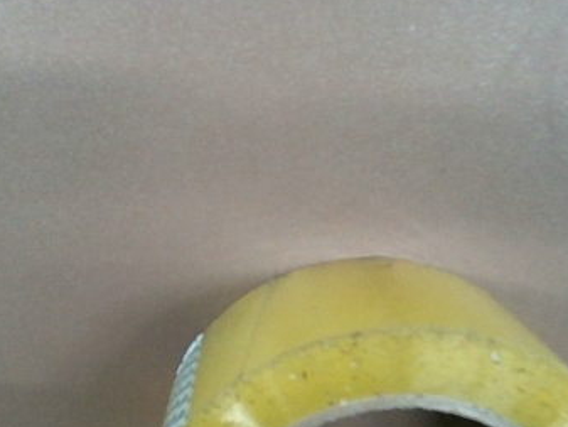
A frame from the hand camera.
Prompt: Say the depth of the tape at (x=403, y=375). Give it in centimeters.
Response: Roughly 12.0 centimeters from the viewpoint.

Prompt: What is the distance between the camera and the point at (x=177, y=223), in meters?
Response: Somewhere near 0.160 meters.

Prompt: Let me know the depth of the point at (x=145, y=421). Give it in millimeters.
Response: Roughly 171 millimeters from the viewpoint.

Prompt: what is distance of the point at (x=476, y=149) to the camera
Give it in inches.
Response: Roughly 6.3 inches.

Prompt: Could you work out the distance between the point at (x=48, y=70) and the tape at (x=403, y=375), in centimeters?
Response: Around 10.5 centimeters, point to point.

